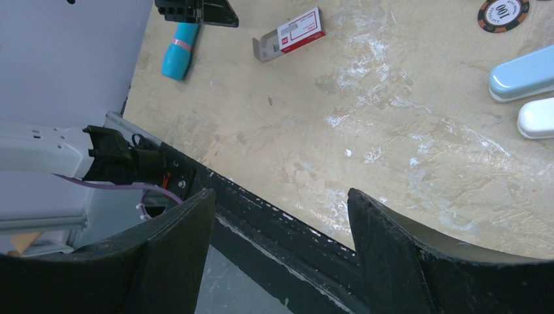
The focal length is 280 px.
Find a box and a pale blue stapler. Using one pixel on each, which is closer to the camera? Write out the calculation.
Box: pixel (300, 31), depth ≈ 39.1 cm
Pale blue stapler: pixel (522, 78), depth ≈ 23.2 cm
Depths: 23.2 < 39.1
Answer: pale blue stapler
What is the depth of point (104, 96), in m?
0.703
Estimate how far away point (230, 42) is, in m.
0.493
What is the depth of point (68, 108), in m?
0.654
